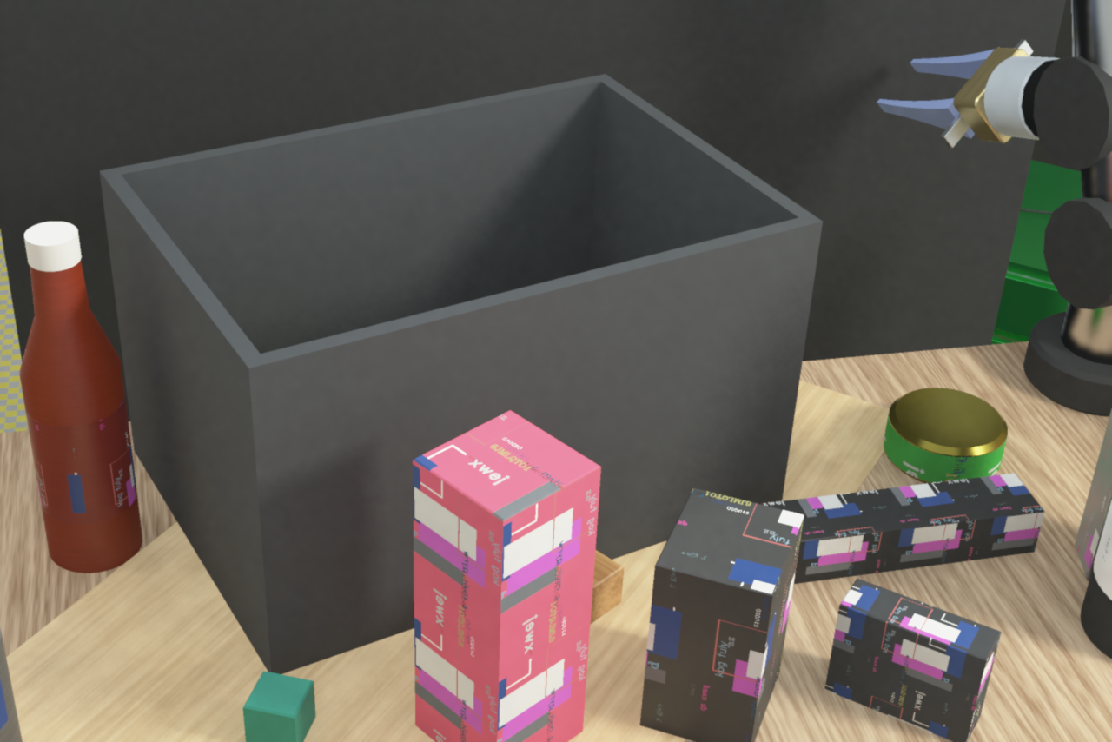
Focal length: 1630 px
**Question:** hey which is further back, the spot at pixel (1084, 685) or the can at (944, 435)
**Answer:** The can at (944, 435).

**Question:** Which has more distance from the camera: the spot at pixel (347, 255) or the box at (719, 618)?
**Answer:** The spot at pixel (347, 255).

**Question:** Which of the two, the spot at pixel (186, 585) or the spot at pixel (976, 210), is further from the camera?
**Answer:** The spot at pixel (976, 210).

**Question:** The spot at pixel (158, 166) or the spot at pixel (255, 704): which one is farther away from the camera?
**Answer:** The spot at pixel (158, 166).

**Question:** Quick check: how far is the box at (719, 618) from the can at (944, 435)?
**Answer:** ~336 mm.

**Question:** Estimate the distance between the camera and the spot at pixel (301, 371).
**Answer:** ~871 mm.

